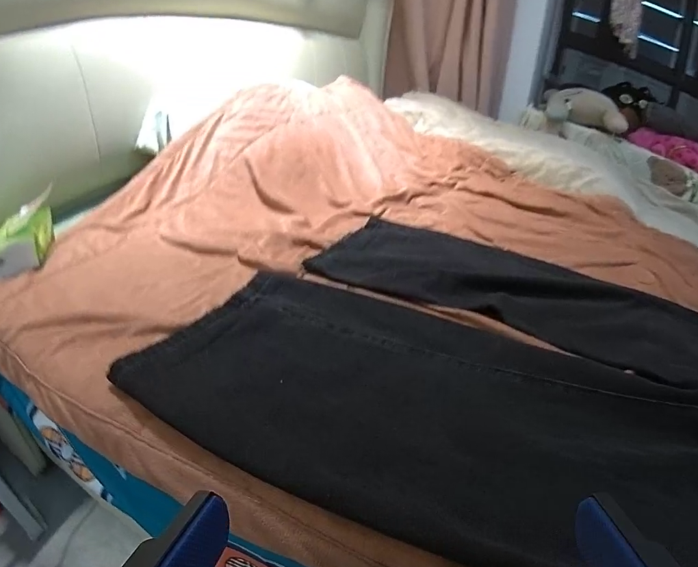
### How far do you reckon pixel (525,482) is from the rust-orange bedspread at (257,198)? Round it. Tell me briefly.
Estimated: 25 inches.

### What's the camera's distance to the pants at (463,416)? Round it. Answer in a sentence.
It's roughly 11 inches from the lens.

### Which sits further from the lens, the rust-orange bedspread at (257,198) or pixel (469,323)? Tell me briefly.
Farther: the rust-orange bedspread at (257,198)

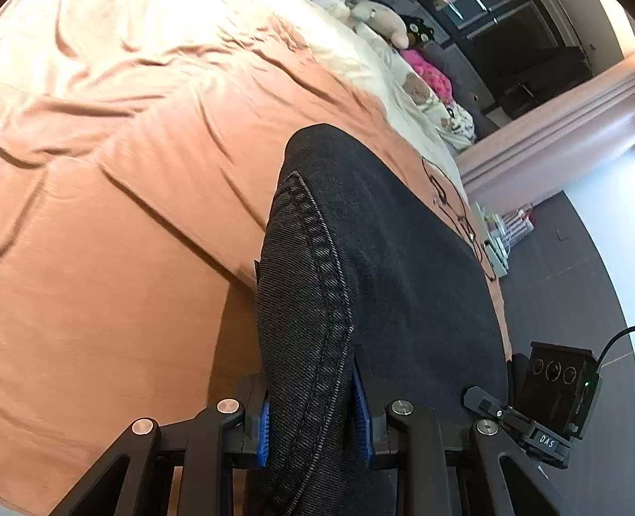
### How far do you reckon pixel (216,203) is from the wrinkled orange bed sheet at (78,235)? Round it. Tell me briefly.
Estimated: 6 inches.

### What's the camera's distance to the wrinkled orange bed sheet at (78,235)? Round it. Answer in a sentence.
It's roughly 7 inches from the lens.

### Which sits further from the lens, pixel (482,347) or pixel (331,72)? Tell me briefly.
Farther: pixel (331,72)

